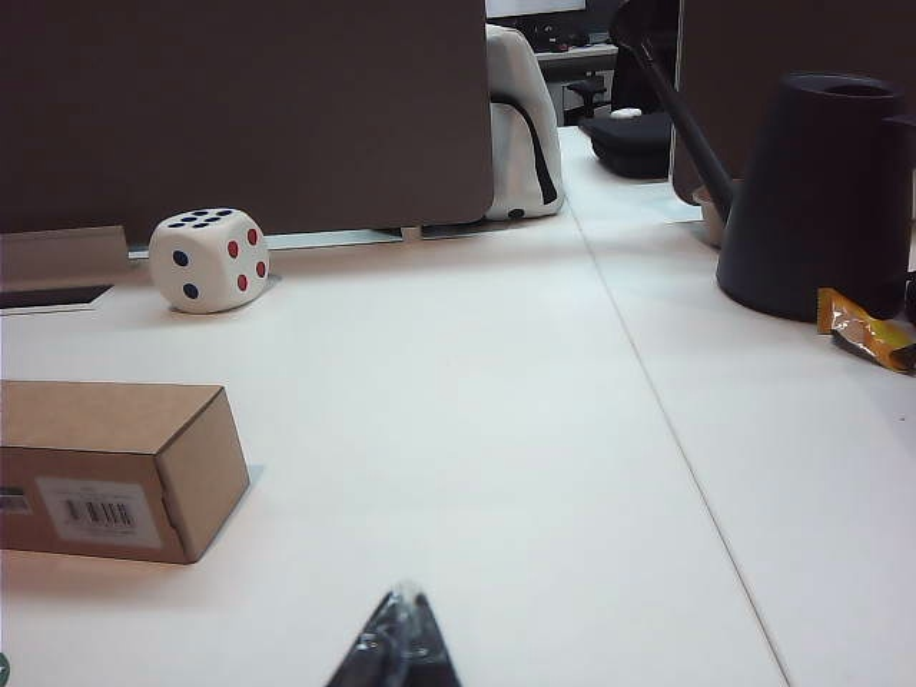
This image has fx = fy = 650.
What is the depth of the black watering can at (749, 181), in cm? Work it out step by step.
True span ≈ 16.9 cm
Edge pixels: (717, 277), (787, 75)
Span in pixels = √((787 − 717)² + (277 − 75)²) = 214 px
Depth = focal length × true span ÷ span in pixels = 650 × 16.9 ÷ 214 = 51.3 cm
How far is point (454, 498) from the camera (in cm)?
35.9
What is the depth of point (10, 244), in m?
0.73
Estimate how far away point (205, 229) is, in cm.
59.2
